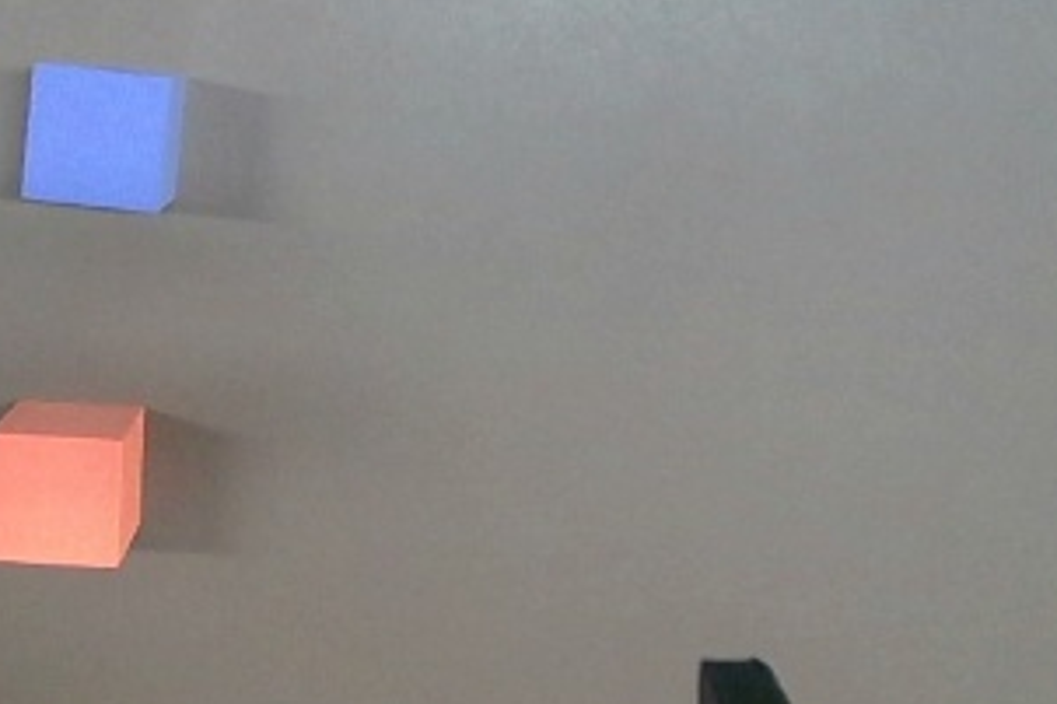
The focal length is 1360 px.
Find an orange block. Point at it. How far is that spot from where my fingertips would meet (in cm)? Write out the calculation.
Where the fingertips would meet: pixel (301, 688), depth ≈ 16.4 cm
Orange block: pixel (57, 460), depth ≈ 61.5 cm
Ahead = object depth − fingertip depth = 61.5 − 16.4 = 45.1 cm
Right of the fingertips ≈ -14.0 cm
Down from the fingertips ≈ 6.1 cm
Distance = √(ahead² + right² + down²) = √(45.1² + (-14.0)² + 6.1²) = 47.6 cm
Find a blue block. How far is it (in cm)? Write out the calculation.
Location: (106, 127)
Opposite edges: (30, 131), (180, 146)
Size in the image = √((180 − 30)² + (146 − 131)²) = 151 px
Real size ≈ 6.6 cm
Distance = focal length × real size / size in the image = 1360 × 6.6 / 151 = 59.4 cm
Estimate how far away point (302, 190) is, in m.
0.660
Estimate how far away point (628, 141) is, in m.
0.658
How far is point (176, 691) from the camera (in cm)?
69.0
